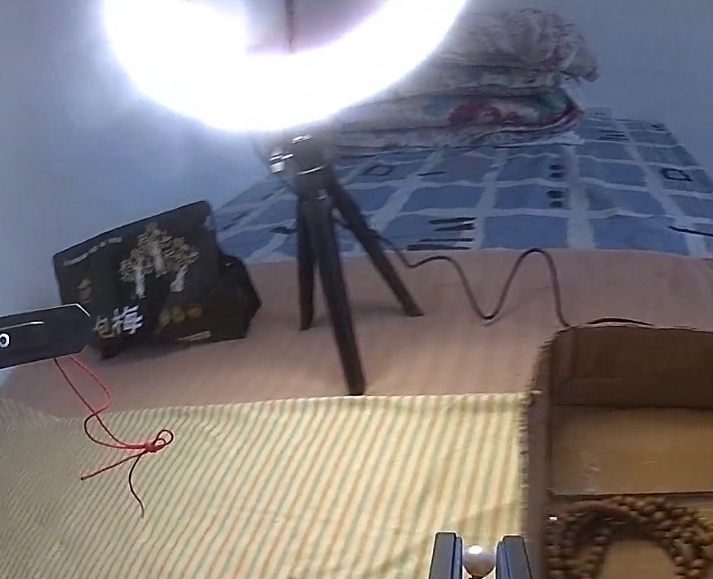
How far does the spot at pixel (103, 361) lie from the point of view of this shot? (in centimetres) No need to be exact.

56 centimetres, roughly.

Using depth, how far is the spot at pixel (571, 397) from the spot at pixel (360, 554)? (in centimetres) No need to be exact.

Around 17 centimetres.

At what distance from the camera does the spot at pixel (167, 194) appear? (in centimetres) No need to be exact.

It's roughly 96 centimetres from the lens.

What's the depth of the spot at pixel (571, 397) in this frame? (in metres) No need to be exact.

The camera is 0.30 metres from the spot at pixel (571, 397).

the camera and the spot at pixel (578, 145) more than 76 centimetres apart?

yes

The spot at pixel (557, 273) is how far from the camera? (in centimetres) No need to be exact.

49 centimetres from the camera.

